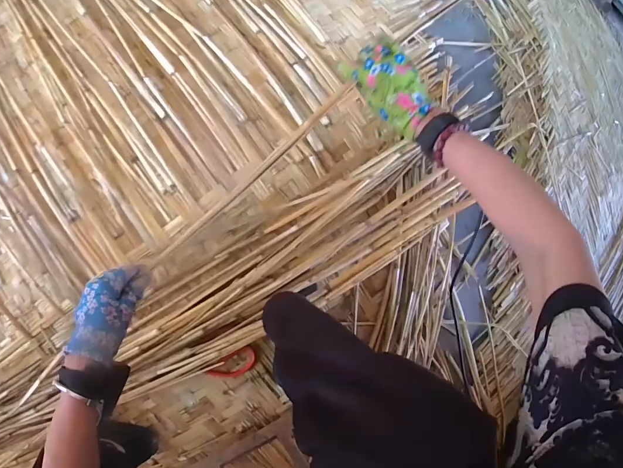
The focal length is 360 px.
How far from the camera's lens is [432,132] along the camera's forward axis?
38.1cm

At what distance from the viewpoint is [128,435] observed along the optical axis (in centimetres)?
52.6

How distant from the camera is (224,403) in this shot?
61.8 centimetres

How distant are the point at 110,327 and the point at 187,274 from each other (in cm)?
24.8

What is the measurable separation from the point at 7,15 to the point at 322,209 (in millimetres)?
791

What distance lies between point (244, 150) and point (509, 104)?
0.664 meters

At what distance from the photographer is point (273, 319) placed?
48.0 cm

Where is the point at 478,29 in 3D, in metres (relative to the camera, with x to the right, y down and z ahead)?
(0.463, -0.499, 0.742)

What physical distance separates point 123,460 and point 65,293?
0.331m

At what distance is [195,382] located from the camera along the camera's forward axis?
0.599m

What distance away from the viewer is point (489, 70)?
2.428 feet

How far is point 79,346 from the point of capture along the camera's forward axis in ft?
1.026

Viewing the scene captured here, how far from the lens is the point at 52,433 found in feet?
0.813

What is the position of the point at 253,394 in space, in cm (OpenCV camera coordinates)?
(-9.7, 30.6, 63.3)

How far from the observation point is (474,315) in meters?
0.752

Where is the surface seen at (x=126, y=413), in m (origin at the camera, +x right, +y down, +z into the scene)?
(-0.346, 0.366, 0.583)
